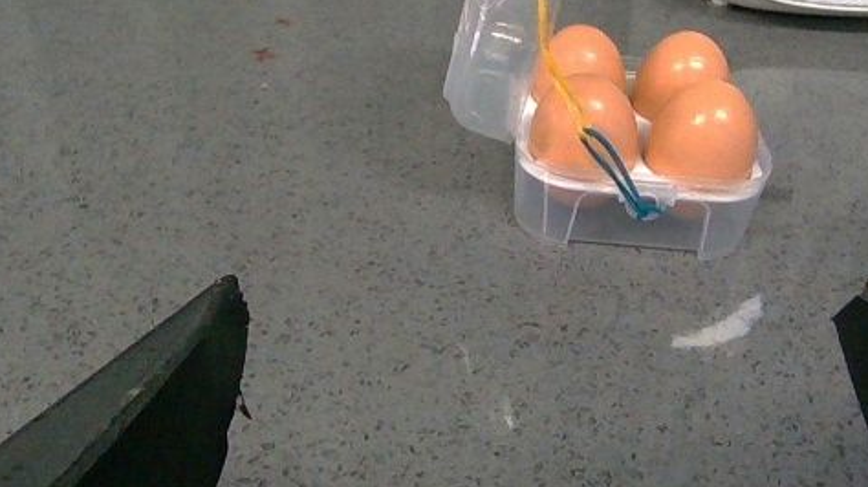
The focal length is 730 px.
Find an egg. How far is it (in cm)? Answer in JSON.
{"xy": [702, 143], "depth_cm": 26.4}
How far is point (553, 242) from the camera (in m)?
0.288
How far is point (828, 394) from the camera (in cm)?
23.1
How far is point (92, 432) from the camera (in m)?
0.069
